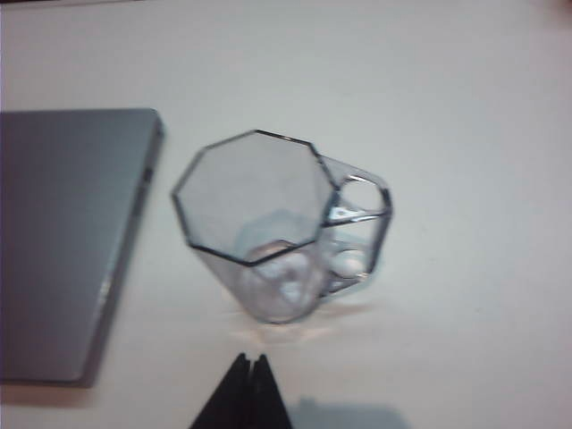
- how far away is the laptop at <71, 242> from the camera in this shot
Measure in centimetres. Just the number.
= 28.7
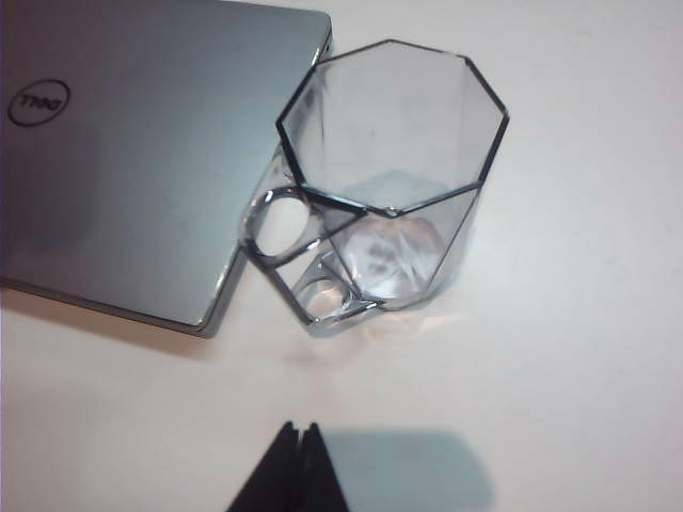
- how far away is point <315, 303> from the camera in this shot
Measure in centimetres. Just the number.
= 25.1
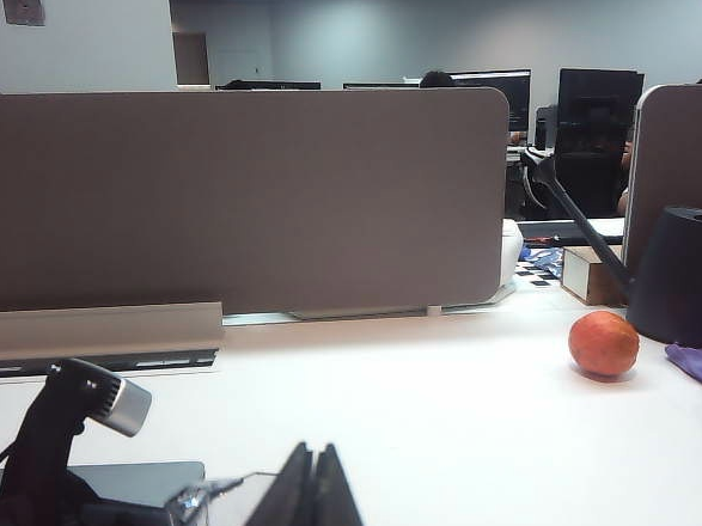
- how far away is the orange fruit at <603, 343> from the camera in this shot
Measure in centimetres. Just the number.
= 61.9
